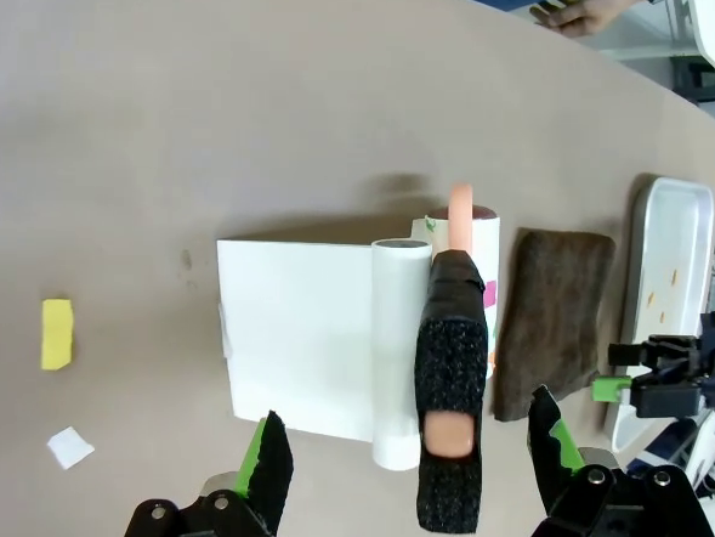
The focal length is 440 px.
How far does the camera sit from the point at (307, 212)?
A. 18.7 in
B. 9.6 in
B
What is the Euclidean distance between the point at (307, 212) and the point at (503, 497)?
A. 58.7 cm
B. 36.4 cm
B
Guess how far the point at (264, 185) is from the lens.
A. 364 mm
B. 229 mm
B
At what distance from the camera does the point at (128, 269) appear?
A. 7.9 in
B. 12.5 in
A
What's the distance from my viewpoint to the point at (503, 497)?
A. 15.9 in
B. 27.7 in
A
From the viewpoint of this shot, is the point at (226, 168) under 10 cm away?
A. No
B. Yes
A
